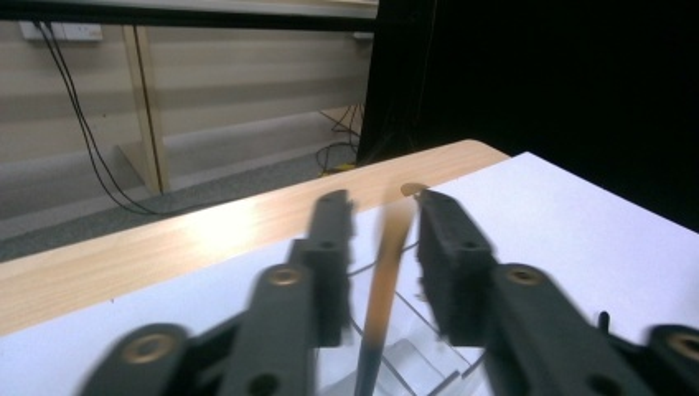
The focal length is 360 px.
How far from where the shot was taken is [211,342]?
0.06 metres

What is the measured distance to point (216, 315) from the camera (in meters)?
0.25

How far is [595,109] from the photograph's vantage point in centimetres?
102.8

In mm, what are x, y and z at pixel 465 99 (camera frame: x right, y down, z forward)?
(446, -370, 1356)

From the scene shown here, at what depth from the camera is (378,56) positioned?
4.217 ft

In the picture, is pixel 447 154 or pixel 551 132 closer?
pixel 447 154

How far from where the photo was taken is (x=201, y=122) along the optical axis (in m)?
1.40

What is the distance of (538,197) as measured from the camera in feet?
1.56

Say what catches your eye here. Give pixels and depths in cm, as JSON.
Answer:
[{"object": "box", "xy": [411, 332], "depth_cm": 26.7}]

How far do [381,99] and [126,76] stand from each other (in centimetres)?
88.6

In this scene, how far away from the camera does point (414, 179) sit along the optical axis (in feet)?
1.67

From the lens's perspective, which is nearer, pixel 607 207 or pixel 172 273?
pixel 172 273

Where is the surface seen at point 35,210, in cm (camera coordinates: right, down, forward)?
(-108.0, 4.6, 121.9)

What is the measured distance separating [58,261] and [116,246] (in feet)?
0.14

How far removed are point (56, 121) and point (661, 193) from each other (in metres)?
1.74

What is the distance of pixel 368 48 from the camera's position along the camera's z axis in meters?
1.76

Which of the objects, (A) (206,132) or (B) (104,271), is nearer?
(B) (104,271)

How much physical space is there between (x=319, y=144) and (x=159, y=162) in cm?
89.3
